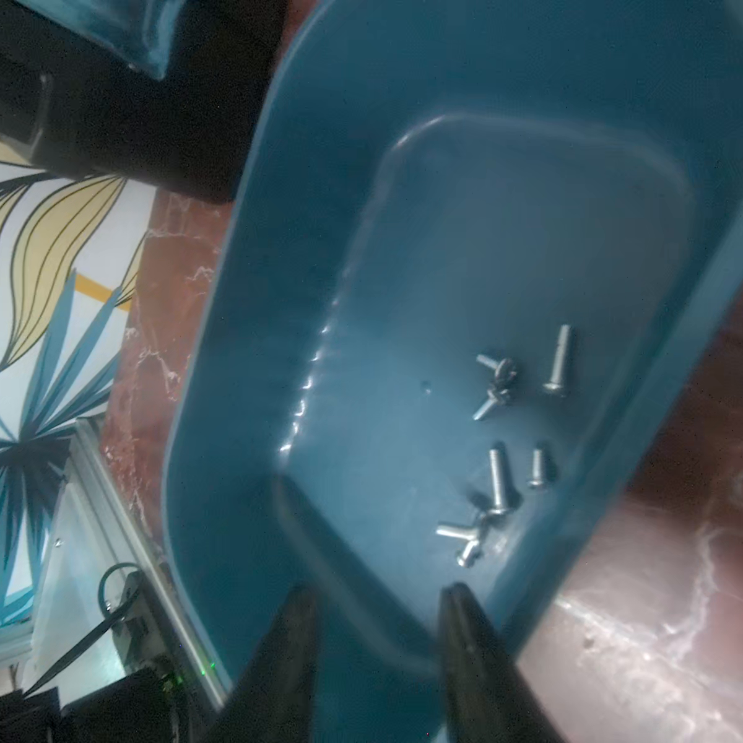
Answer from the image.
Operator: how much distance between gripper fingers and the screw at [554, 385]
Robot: 3.6 in.
